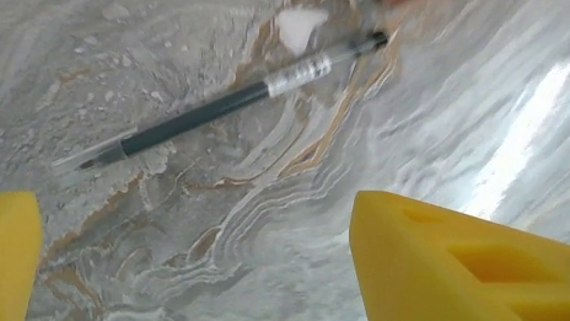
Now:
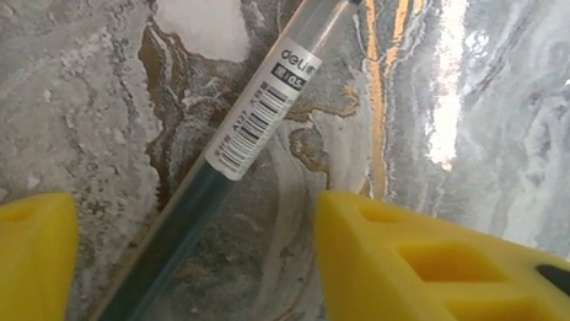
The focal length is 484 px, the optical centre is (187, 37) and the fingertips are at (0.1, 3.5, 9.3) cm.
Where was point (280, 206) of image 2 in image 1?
[276, 127]
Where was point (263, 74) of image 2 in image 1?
[306, 60]
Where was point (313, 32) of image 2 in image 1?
[335, 55]
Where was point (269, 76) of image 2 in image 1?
[308, 61]
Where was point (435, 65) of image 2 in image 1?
[374, 110]
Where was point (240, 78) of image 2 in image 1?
[293, 61]
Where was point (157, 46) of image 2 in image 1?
[269, 28]
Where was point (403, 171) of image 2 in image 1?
[337, 147]
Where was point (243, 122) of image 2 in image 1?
[288, 72]
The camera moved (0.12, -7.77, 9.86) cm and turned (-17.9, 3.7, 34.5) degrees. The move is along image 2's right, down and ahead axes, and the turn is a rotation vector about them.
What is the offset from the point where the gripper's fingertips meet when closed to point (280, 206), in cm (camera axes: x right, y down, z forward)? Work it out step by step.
In image 1: (276, 127)
Lens distortion: small
Corrected for the turn = (276, 127) rotated by (17.9, -3.7, -34.5) degrees = (237, -74)
Disparity in y = -74 − 206 = -280 px
Pixels from centre = -74 − 37 = -111 px
Depth = (focal length × move down − pixels from centre × move ahead) ÷ disparity = (484 × (-7.77) − (-111) × 9.86) ÷ (-280) = (-3760.68 − (-1094.46)) ÷ (-280) = -2666.22 ÷ (-280) = 9.5 cm
Right of the camera = (x − centre x) × depth ÷ focal length = (280 − 187) × 9.5 ÷ 484 = 1.8 cm
Down from the camera = (y − centre y) × depth ÷ focal length = (206 − 37) × 9.5 ÷ 484 = 3.3 cm
Offset = (right, down, depth) − fingertips = (1.8, 3.3, 9.5) − (0.1, 3.5, 9.3) = (1.7, -0.2, 0.2) cm
Between the fingers? yes
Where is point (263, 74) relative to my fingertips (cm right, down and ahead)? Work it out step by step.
In image 1: (306, 60)
Lens distortion: small
Corrected for the turn = (306, 60) rotated by (17.9, -3.7, -34.5) degrees = (227, -151)
Disparity in y = -151 − 74 = -225 px
Pixels from centre = -151 − 37 = -188 px
Depth = (focal length × move down − pixels from centre × move ahead) ÷ disparity = (484 × (-7.77) − (-188) × 9.86) ÷ (-225) = (-3760.68 − (-1853.68)) ÷ (-225) = -1907 ÷ (-225) = 8.5 cm
Right of the camera = (x − centre x) × depth ÷ focal length = (263 − 187) × 8.5 ÷ 484 = 1.3 cm
Down from the camera = (y − centre y) × depth ÷ focal length = (74 − 37) × 8.5 ÷ 484 = 0.6 cm
Offset = (right, down, depth) − fingertips = (1.3, 0.6, 8.5) − (0.1, 3.5, 9.3) = (1.2, -2.9, -0.8) cm
Between the fingers? no
